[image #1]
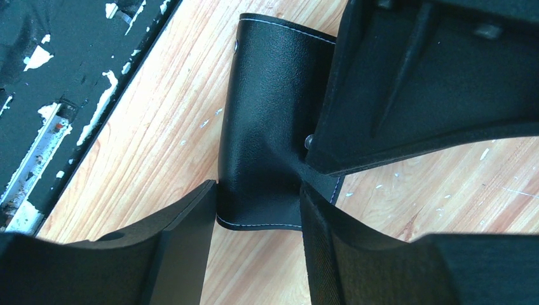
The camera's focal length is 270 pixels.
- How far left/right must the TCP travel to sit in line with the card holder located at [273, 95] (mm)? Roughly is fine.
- In the left-right direction, the card holder located at [273, 95] is displaced from the claw by 9 mm right.
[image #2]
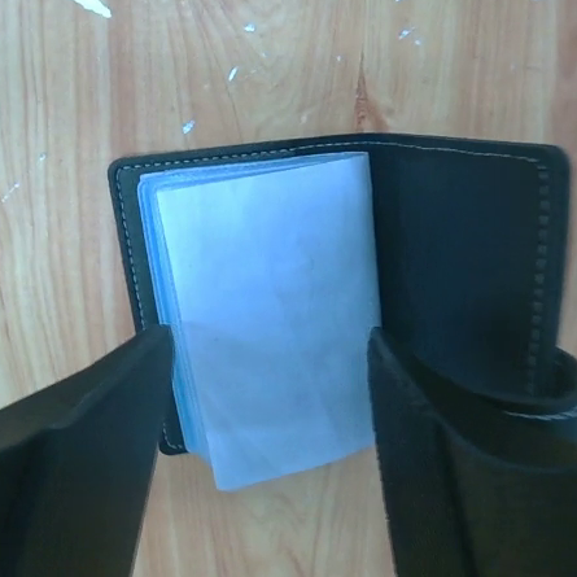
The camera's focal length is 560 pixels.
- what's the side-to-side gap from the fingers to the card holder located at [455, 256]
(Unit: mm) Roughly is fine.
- The lateral offset of the card holder located at [455, 256] from the gripper fingertips is 44 mm right.
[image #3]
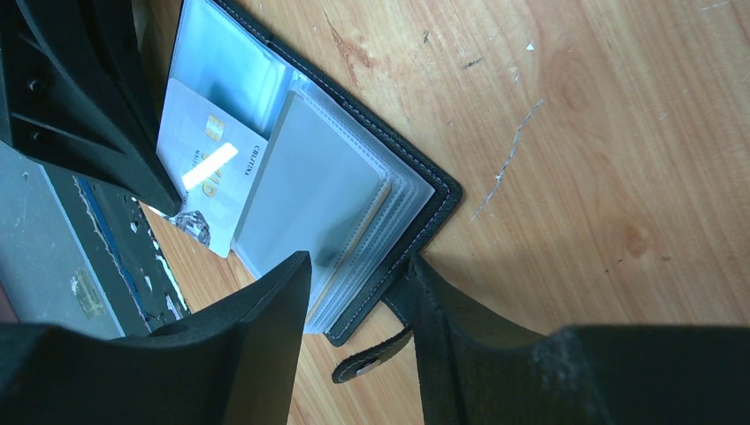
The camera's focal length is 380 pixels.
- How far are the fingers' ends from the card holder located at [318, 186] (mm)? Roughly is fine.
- The distance separating the card holder located at [318, 186] from the fingertips is 32 mm.
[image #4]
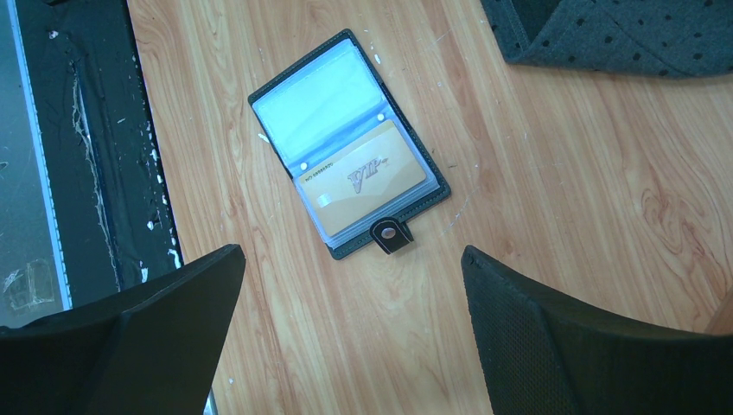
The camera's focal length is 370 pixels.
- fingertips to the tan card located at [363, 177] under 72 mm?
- nope
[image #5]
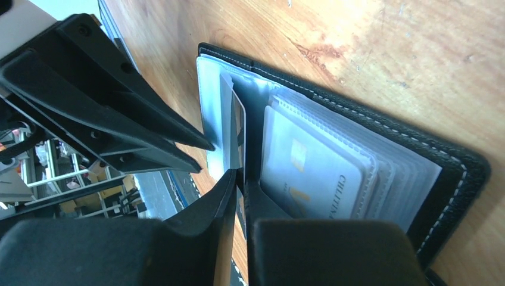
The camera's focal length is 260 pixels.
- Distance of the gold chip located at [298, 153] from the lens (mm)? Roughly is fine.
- In this image, the depth of the gold chip located at [298, 153] is roughly 98 mm.
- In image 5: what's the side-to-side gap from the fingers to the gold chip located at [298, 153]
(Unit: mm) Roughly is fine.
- To be in line with the gold chip located at [298, 153], the fingertips should slide 24 mm right.
